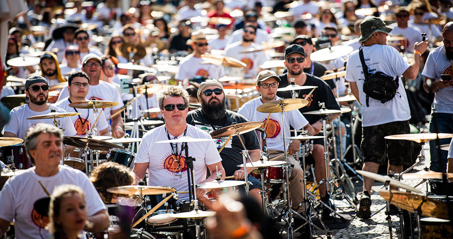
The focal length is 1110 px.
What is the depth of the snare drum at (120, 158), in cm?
1332.0
